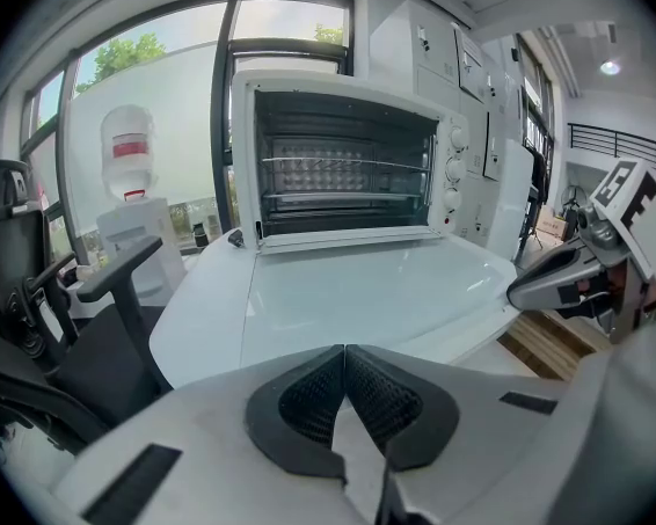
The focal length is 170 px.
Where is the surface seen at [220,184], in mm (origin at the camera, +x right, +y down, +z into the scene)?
(-722, -513, 1027)

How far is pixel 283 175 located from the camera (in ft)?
1.44

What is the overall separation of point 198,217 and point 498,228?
2259mm

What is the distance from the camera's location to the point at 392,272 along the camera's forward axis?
0.24 m

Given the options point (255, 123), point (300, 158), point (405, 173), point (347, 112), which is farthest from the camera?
point (300, 158)

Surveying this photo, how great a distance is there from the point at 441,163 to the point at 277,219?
12.70 inches

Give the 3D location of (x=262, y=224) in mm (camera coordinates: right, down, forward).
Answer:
(-97, -56, 250)

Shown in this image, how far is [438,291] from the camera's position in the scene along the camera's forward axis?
0.20m

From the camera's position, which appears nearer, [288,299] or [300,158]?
[288,299]

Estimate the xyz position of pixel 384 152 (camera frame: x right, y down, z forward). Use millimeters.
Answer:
(149, -302, 415)

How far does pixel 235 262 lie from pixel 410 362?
277mm

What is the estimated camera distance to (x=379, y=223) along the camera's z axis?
341 millimetres

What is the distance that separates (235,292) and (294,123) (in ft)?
1.08

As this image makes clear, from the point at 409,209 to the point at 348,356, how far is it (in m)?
0.35

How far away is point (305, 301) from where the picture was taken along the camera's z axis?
0.19m

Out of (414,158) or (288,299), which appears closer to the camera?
(288,299)

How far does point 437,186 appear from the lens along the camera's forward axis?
28.3cm

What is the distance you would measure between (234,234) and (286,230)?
0.344 feet

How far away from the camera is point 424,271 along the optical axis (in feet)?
0.79

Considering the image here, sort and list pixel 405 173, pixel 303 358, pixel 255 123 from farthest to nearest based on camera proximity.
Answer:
pixel 405 173 > pixel 255 123 > pixel 303 358

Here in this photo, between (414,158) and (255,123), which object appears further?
(414,158)

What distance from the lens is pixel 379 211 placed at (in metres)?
0.35

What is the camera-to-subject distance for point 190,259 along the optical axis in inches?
43.48
